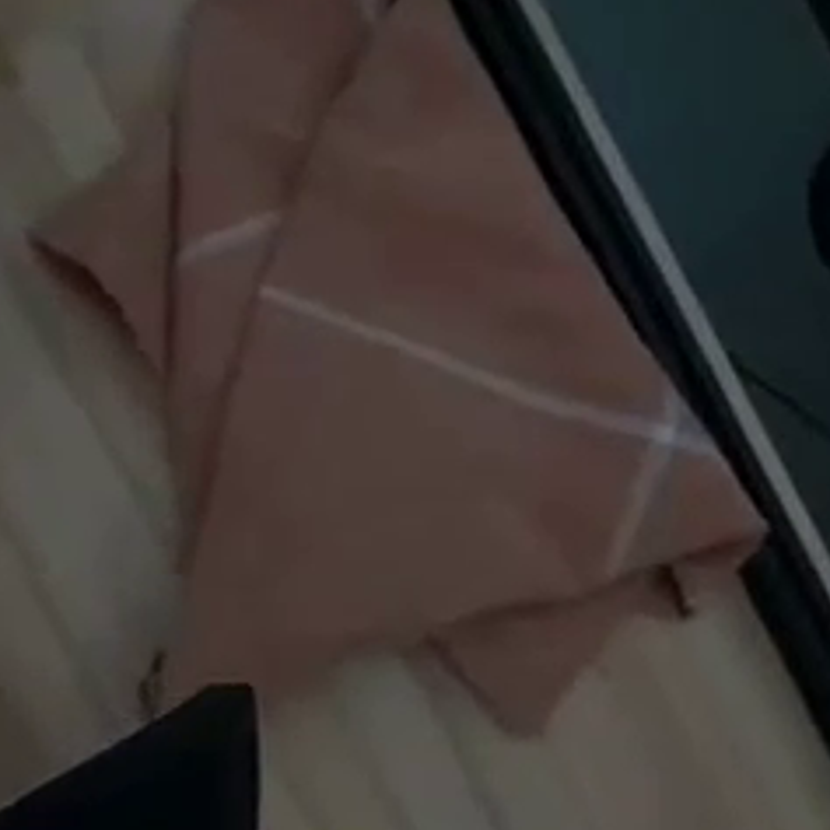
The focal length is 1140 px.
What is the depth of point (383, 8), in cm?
39.9
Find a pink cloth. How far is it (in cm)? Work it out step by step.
Position in the image: (404, 393)
Endpoints: (169, 112), (531, 729)
Apparent size = √((531 - 169)² + (729 - 112)²) = 715 px
Physical size ≈ 24.4 cm
Distance = focal length × physical size / apparent size = 1140 × 24.4 / 715 = 38.9 cm
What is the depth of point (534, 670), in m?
0.397
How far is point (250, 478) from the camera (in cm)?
35.8
